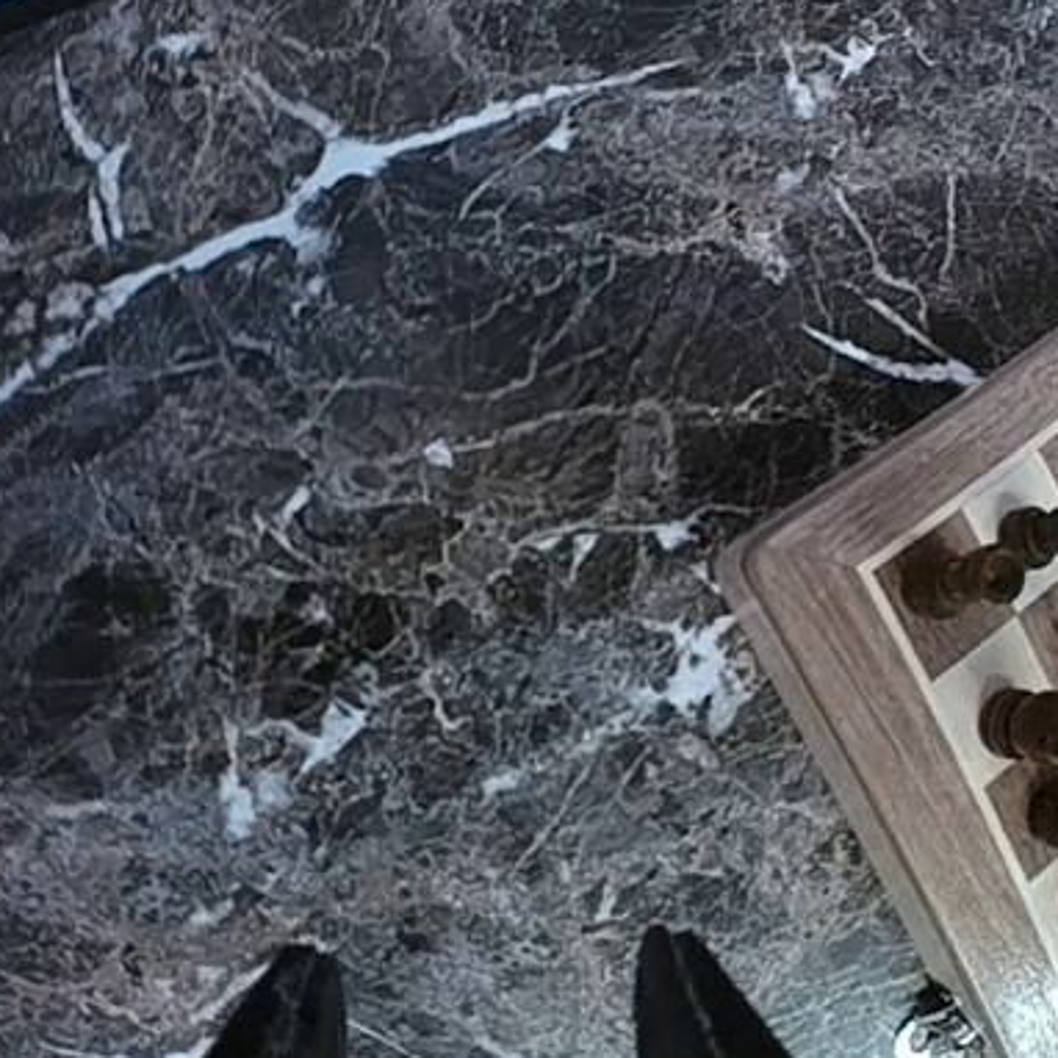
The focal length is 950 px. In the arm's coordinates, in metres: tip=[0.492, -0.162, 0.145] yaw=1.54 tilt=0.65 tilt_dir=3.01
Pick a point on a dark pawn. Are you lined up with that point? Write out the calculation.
Dark pawn: at (1037, 535)
Where the gripper would land, going straight down: (449, 824)
Gap right in the image: about 0.130 m
Gap up in the image: about 0.059 m
Image right, in the arm's axes = (cos(yaw), sin(yaw)) = (cos(1.54), sin(1.54)) = (0.031, 1.000)
Image up, in the arm's axes = (-sin(yaw), cos(yaw)) = (-1.000, 0.031)
Move = gap right * image right + gap up * image up = 0.130 * (0.031, 1.000) + 0.059 * (-1.000, 0.031) = (-0.055, 0.132) m
New position = tip + move = (0.492, -0.162) + (-0.055, 0.132) = (0.437, -0.030) m
Distance to move = sqrt((-0.055)^2 + 0.132^2) = 0.143 m
Lined up (within 0.02 m)? 0.143 >= 0.02, so no
